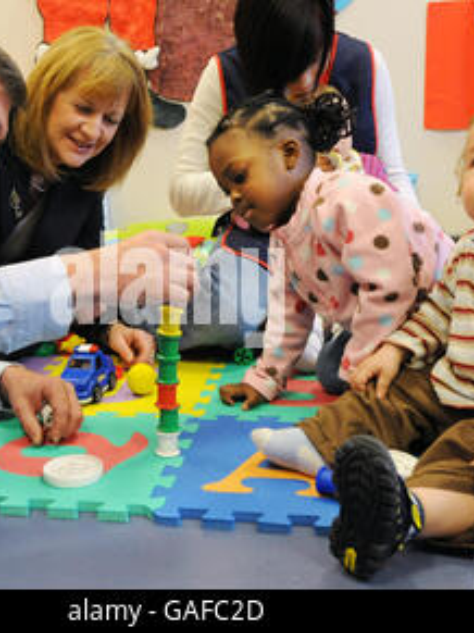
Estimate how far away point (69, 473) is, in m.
1.00
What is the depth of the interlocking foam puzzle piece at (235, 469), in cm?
96.8
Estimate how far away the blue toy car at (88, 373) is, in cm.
140.6
